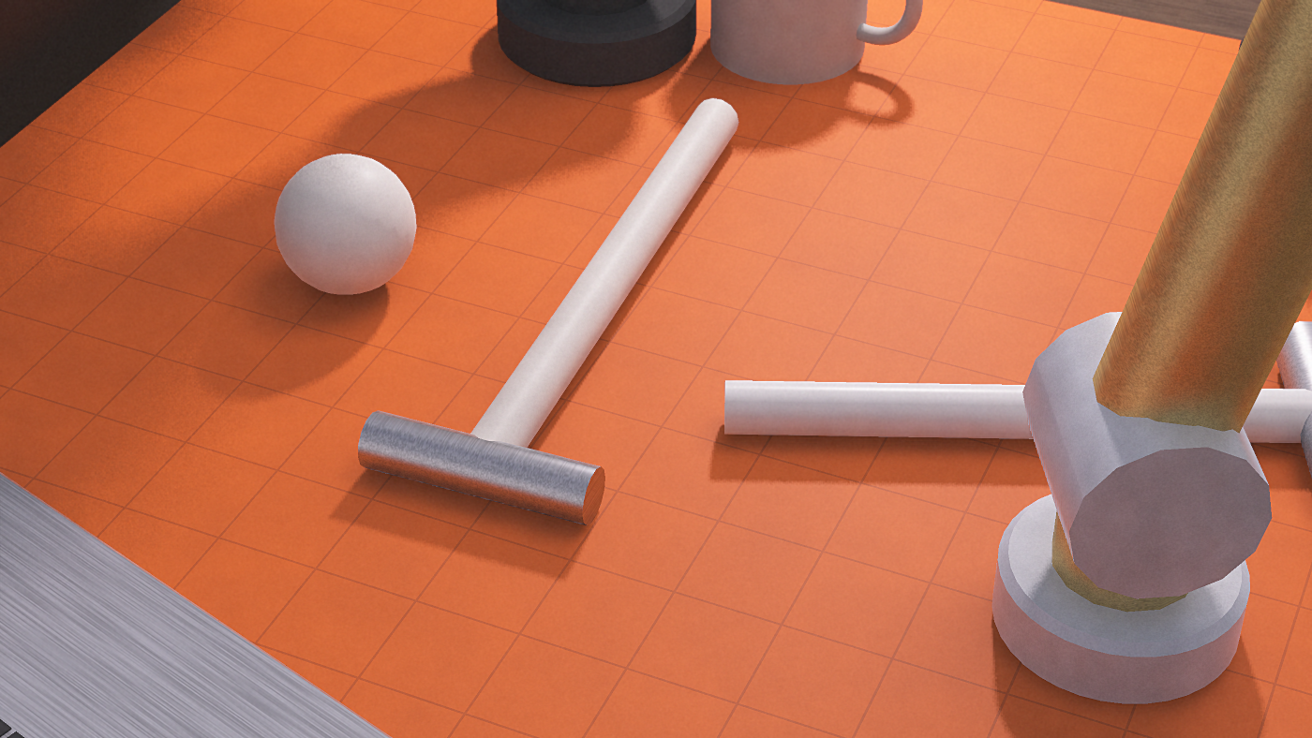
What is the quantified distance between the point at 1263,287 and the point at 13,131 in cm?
78.5

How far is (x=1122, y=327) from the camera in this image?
2.836 ft

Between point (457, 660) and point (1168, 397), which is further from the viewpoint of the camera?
point (457, 660)

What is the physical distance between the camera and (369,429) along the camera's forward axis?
1021 millimetres

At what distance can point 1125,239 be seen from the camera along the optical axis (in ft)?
3.87

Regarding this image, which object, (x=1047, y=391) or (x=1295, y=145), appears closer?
(x=1295, y=145)

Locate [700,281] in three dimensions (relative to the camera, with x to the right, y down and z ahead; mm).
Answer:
(23, -45, 1151)

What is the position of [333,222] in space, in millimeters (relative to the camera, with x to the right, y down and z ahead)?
(-156, -71, 1095)

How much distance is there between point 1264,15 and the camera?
78.1 cm

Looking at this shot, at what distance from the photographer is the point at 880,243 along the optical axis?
1177 millimetres

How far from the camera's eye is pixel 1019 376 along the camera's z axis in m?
1.09

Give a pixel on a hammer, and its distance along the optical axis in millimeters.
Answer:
(555,358), 1063 millimeters

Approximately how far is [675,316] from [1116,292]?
224mm

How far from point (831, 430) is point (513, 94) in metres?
0.35

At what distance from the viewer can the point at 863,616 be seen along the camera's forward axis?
96.2 cm

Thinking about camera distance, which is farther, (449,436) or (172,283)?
(172,283)

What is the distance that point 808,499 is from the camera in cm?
102.0

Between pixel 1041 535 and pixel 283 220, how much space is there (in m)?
0.41
